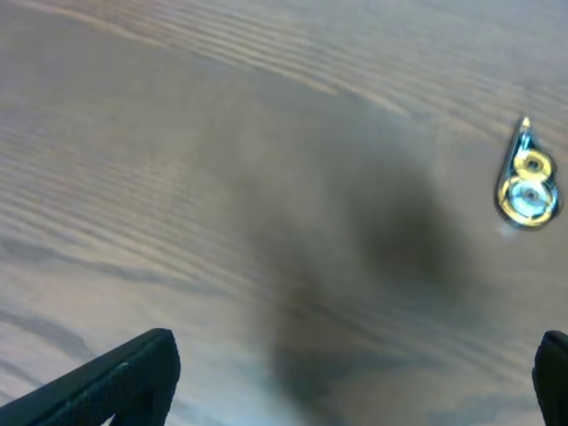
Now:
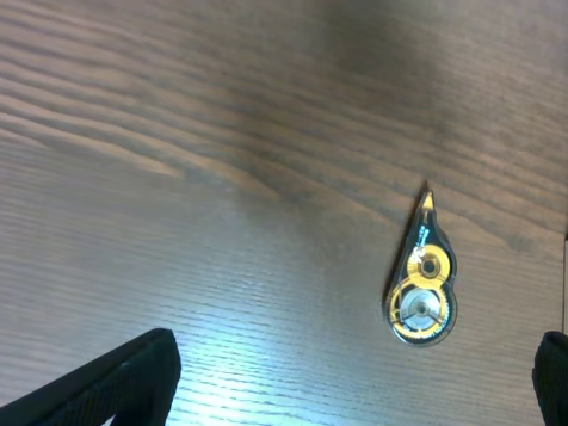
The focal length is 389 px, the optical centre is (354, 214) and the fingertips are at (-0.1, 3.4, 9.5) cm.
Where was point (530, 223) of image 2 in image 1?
out of view
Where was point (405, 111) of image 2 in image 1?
[499, 74]
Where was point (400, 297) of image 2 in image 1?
[510, 188]
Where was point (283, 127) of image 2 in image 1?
[410, 75]
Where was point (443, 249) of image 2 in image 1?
[544, 154]
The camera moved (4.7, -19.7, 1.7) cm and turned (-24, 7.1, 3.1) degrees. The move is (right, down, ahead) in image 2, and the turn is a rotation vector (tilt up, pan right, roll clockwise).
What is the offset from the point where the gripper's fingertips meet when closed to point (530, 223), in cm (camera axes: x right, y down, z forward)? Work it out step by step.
Match in image 1: out of view, so can't triangulate
Depth by eye ~ 27.6 cm
Right of the camera = (x - centre x) * depth / focal length = (530 - 354) * 27.6 / 389 = 12.5 cm
Down from the camera = (y - centre y) * depth / focal length = (223 - 214) * 27.6 / 389 = 0.6 cm
Offset = (right, down, depth) - fingertips = (12.5, 0.6, 27.6) - (-0.1, 3.4, 9.5) = (12.6, -2.8, 18.1) cm
Between the fingers? no
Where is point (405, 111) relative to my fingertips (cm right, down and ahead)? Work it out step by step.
Match in image 1: (499, 74)
Lens distortion: small
Without the rotation = (499, 74) rotated by (24, -7.1, -3.1) degrees = (465, -156)
Shift in y = -156 - 111 = -267 px
Pixels from centre = -156 - 214 = -370 px
Depth = (focal length * move down - pixels from centre * move ahead) / shift = (389 * (-19.7) - (-370) * 1.7) / (-267) = (-7663.3 - (-629)) / (-267) = -7034.3 / (-267) = 26.3 cm
Right of the camera = (x - centre x) * depth / focal length = (405 - 354) * 26.3 / 389 = 3.4 cm
Down from the camera = (y - centre y) * depth / focal length = (111 - 214) * 26.3 / 389 = -7.0 cm
Offset = (right, down, depth) - fingertips = (3.4, -7.0, 26.3) - (-0.1, 3.4, 9.5) = (3.5, -10.4, 16.8) cm
Between the fingers? no
